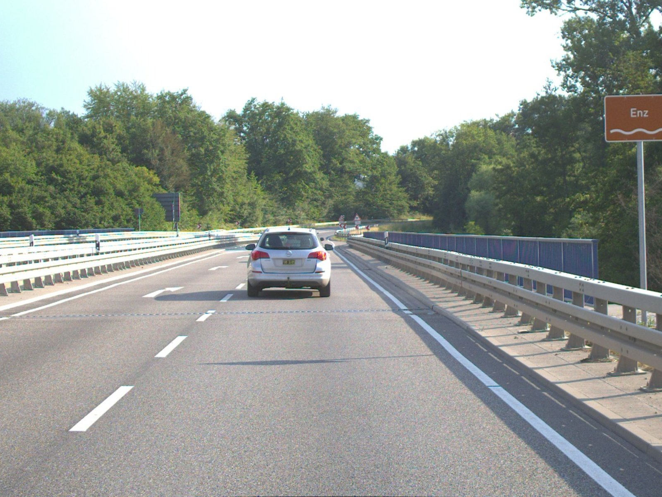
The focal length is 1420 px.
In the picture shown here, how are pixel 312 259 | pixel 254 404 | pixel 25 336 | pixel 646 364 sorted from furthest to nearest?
pixel 312 259, pixel 25 336, pixel 646 364, pixel 254 404

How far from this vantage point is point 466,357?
53.7ft

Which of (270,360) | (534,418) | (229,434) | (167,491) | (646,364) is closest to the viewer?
(167,491)

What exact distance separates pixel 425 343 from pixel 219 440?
8262mm

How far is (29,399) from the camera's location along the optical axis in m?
12.1

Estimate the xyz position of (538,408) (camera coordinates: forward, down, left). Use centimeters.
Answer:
(1179, 132, -173)

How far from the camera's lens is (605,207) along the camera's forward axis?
66.7 meters

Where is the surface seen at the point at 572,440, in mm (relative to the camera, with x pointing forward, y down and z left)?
(10083, 1350, -1717)

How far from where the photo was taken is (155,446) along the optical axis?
9.81m

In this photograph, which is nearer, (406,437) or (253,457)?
(253,457)

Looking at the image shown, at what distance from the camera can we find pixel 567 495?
804cm

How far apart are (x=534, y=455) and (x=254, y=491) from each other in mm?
2246

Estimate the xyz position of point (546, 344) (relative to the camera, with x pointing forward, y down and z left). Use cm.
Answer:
(1707, 115, -259)

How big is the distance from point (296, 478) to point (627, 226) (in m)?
59.2

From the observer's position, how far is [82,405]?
11756 mm

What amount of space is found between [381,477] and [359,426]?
6.95 feet

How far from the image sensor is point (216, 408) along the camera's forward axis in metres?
11.7

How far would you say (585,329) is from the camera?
14.7m

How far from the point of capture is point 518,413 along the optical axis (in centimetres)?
1161

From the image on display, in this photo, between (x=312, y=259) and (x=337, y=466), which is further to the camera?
(x=312, y=259)

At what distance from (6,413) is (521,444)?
13.7 ft

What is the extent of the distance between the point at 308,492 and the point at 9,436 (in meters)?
2.98

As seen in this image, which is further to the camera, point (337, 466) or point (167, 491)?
point (337, 466)
